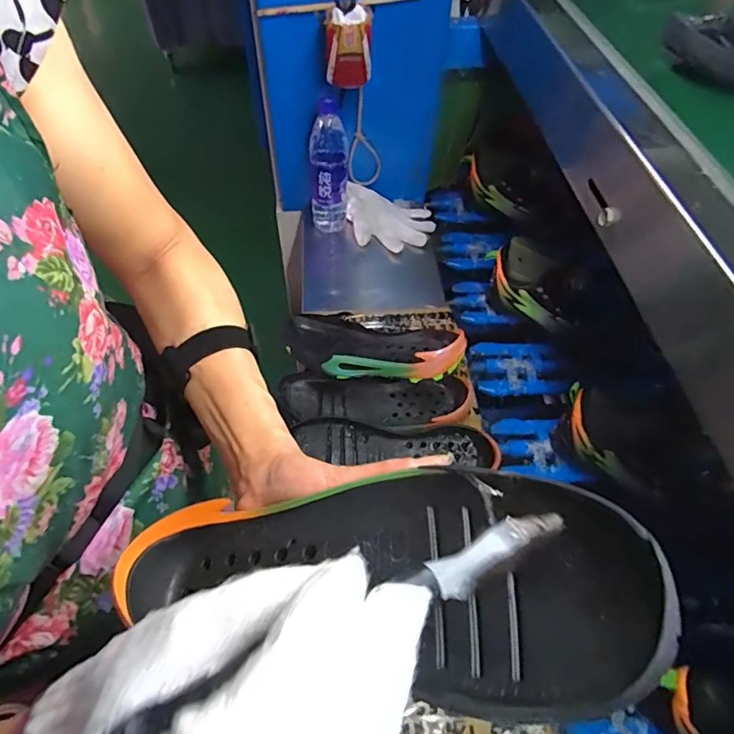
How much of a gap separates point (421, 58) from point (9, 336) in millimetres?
827

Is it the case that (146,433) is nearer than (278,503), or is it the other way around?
(278,503)

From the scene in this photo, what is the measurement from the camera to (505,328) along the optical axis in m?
0.841

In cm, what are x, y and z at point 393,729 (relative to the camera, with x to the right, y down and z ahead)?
(0.8, 11.6, 16.1)

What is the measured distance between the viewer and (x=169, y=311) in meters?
0.367

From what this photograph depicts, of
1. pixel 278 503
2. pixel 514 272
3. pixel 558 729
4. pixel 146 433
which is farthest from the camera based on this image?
pixel 514 272

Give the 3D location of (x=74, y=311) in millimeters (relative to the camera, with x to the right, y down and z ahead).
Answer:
(-133, -25, 216)

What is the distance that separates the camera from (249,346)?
14.37 inches

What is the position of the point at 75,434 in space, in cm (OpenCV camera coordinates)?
(-13.6, 3.2, 22.2)

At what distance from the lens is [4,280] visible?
0.179 metres

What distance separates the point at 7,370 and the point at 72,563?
0.166 m

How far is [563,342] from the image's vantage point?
79.2cm

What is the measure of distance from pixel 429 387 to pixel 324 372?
144 mm

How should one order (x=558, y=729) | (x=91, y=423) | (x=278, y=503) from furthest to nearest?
(x=558, y=729), (x=278, y=503), (x=91, y=423)

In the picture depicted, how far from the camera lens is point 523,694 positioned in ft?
0.603

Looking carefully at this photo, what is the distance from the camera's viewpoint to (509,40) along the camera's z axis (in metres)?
0.635

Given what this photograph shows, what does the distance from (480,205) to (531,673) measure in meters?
0.924

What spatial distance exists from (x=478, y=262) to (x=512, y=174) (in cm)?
17.0

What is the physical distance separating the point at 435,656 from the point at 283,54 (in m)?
0.832

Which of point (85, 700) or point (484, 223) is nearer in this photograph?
point (85, 700)

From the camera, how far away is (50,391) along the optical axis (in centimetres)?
20.1

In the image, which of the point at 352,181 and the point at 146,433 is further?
the point at 352,181

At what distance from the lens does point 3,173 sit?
186 millimetres
